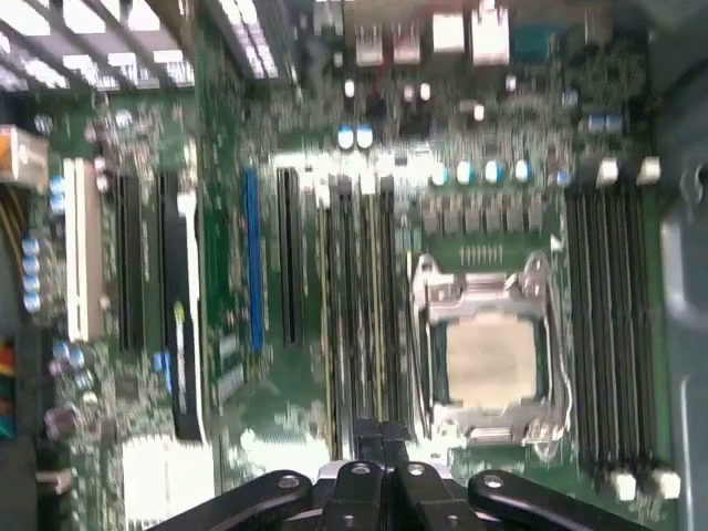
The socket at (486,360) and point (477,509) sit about 11.4 centimeters from each other.
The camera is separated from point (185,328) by 15.2 centimeters.
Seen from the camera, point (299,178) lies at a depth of 22.2 centimeters.
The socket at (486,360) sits 21.2 centimeters from the camera.
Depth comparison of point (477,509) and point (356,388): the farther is point (356,388).
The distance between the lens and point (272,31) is 17.6 centimeters.
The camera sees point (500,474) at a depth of 11.3 centimeters.
